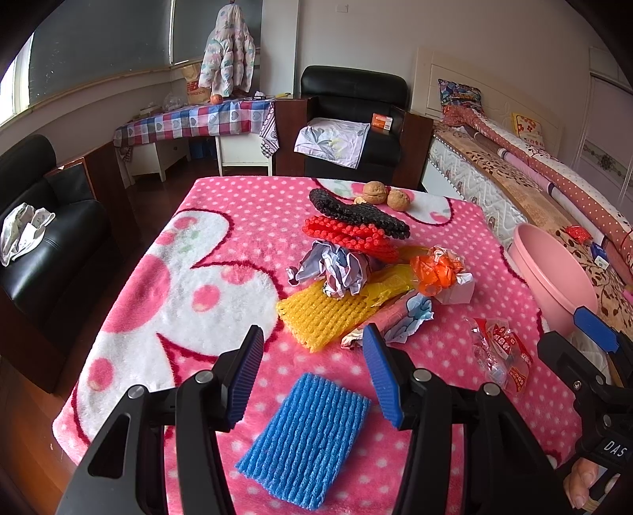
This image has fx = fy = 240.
Q1. From this vantage point, how far off is the crumpled pale paper wad at column 336, row 267?
A1. Approximately 18.7 centimeters.

Q2. Which is closest to the camera between point column 418, row 155 and point column 385, row 372?
A2. Point column 385, row 372 is closest.

Q3. Estimate how far from the lens the pink-and-blue printed wrapper is.
A3. Roughly 18.4 centimeters.

